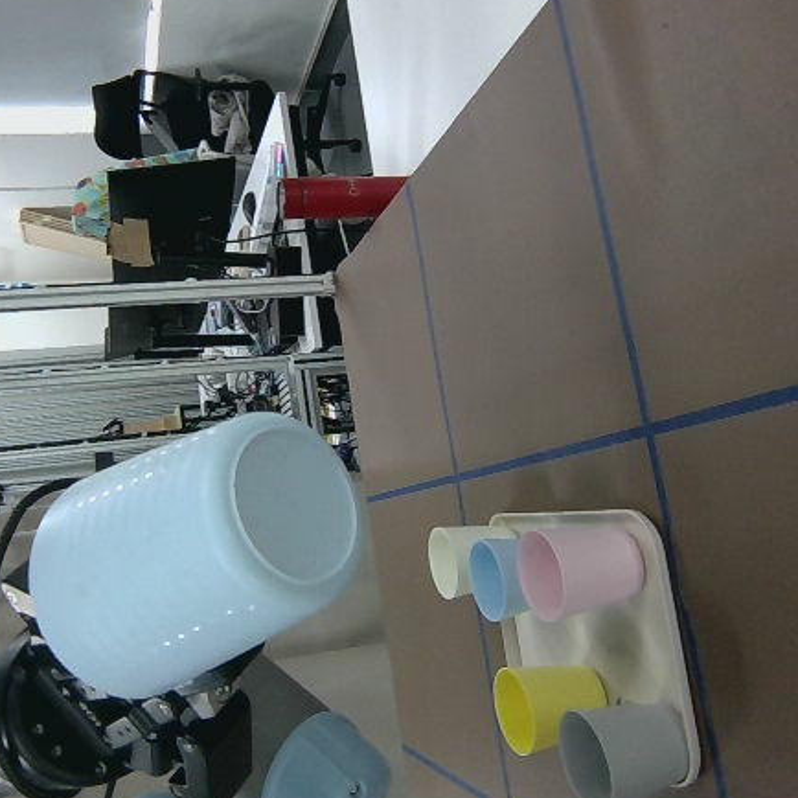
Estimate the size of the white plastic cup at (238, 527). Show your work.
True span ~ 11.1 cm
Edges: (40, 627), (346, 474)
Span in the image = sqrt((346 - 40)**2 + (627 - 474)**2) = 342 px
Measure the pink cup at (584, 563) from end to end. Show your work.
True span ~ 10.3 cm
Edges: (521, 583), (637, 548)
Span in the image = sqrt((637 - 521)**2 + (583 - 548)**2) = 121 px
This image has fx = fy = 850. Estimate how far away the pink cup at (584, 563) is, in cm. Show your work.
Distance from the camera = focal length * true span / span in the image = 850 * 10.3 / 121 = 72.4 cm
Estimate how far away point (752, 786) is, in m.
0.604
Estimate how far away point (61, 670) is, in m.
0.392
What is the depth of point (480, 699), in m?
1.053
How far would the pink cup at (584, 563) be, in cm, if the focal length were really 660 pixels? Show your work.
Distance from the camera = focal length * true span / span in the image = 660 * 10.3 / 121 = 56.2 cm
